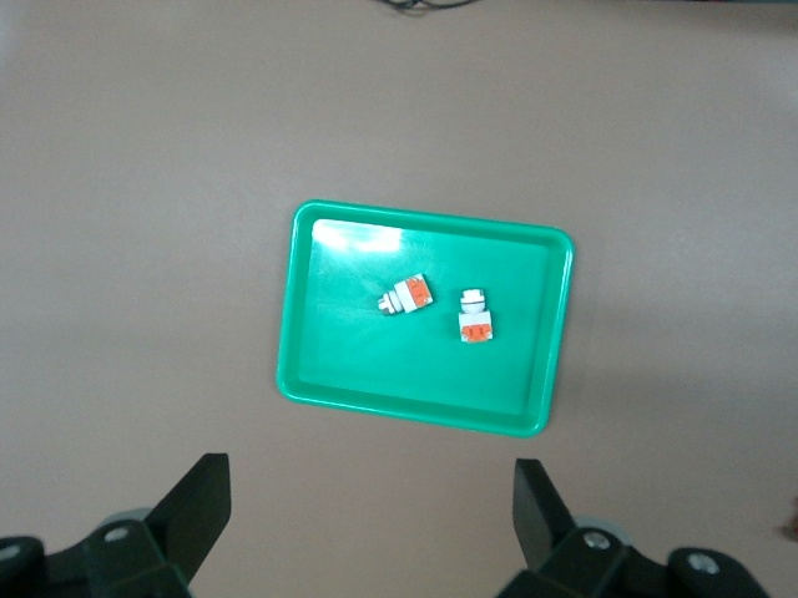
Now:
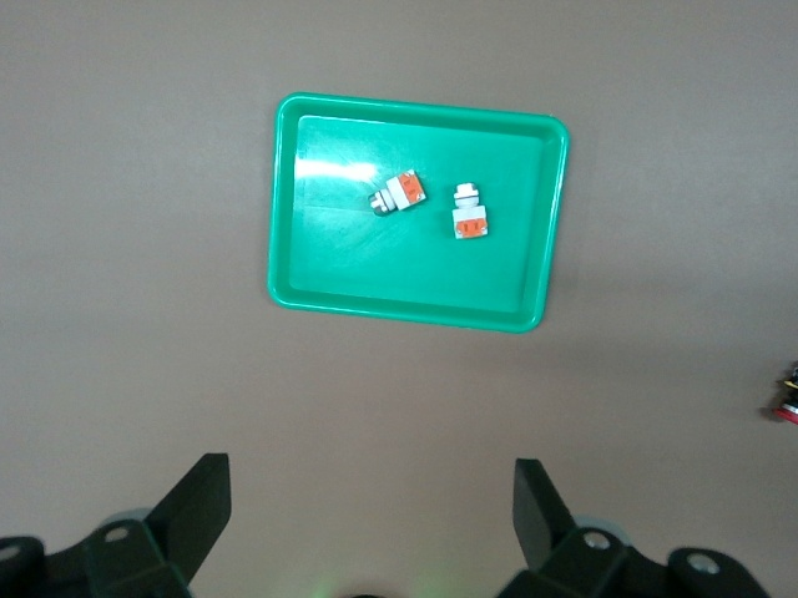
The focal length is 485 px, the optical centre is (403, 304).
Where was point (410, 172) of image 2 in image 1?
[418, 277]
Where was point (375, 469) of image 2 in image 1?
[375, 568]
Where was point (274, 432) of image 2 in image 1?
[275, 524]
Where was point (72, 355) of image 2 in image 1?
[85, 436]
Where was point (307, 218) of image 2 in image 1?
[318, 315]
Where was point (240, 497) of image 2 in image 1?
[236, 590]
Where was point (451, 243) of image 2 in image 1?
[457, 345]
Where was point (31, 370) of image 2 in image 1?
[45, 449]
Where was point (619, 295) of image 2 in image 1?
[626, 403]
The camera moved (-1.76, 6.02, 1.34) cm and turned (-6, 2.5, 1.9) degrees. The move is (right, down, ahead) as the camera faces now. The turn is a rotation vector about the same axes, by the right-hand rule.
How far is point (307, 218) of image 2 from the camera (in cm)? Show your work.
Match in image 1: (318, 315)
Lens distortion: small
With the camera's turn undone = (318, 315) rotated by (6, -2.5, -1.9) degrees = (295, 267)
Parallax in y = 267 − 218 = 49 px
Pixels from centre = 267 − 304 = -37 px
Depth = (focal length × move down − pixels from centre × move ahead) ÷ parallax = (485 × 6.02 − (-37) × 1.34) ÷ 49 = (2919.7 − (-49.58)) ÷ 49 = 2969.28 ÷ 49 = 60.6 cm
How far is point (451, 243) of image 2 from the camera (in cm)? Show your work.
Match in image 1: (457, 345)
Lens distortion: small
With the camera's turn undone = (457, 345) rotated by (6, -2.5, -1.9) degrees = (436, 293)
Parallax in y = 293 − 243 = 50 px
Pixels from centre = 293 − 304 = -11 px
Depth = (focal length × move down − pixels from centre × move ahead) ÷ parallax = (485 × 6.02 − (-11) × 1.34) ÷ 50 = (2919.7 − (-14.74)) ÷ 50 = 2934.44 ÷ 50 = 58.7 cm
